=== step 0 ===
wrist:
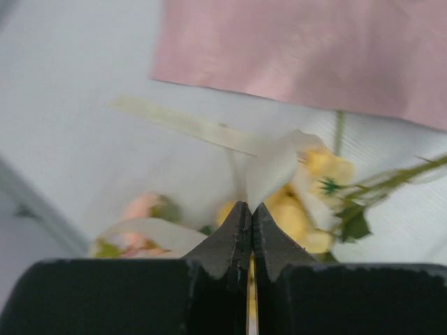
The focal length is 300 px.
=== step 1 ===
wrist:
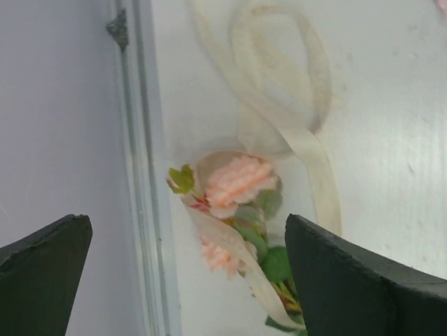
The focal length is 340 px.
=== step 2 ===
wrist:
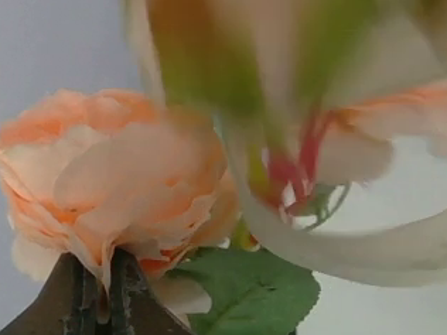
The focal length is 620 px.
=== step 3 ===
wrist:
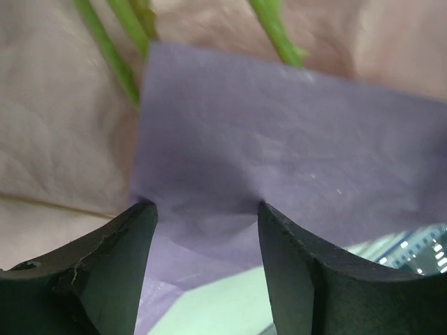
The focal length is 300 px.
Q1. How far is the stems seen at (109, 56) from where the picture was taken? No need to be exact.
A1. 114 mm.

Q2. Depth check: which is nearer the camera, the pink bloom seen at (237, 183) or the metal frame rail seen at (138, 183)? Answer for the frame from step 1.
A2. The pink bloom.

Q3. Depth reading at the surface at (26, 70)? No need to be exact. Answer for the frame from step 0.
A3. 476 mm.

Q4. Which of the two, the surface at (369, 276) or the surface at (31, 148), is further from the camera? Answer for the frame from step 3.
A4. The surface at (31, 148).

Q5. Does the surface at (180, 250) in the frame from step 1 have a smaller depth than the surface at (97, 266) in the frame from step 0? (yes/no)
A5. No.

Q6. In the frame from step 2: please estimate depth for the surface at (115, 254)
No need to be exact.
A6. 125 mm.

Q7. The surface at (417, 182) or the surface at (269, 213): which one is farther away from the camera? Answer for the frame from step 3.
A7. The surface at (417, 182).

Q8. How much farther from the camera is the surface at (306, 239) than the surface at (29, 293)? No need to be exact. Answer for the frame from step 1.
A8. 34 mm.

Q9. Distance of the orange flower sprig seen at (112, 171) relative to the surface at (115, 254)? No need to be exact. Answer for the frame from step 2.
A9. 19 mm.

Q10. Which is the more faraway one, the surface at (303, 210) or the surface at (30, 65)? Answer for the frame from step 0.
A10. The surface at (30, 65).

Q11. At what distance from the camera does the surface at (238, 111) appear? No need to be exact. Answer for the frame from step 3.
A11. 144 mm.

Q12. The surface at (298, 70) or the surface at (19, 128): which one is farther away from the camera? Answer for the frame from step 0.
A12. The surface at (19, 128).

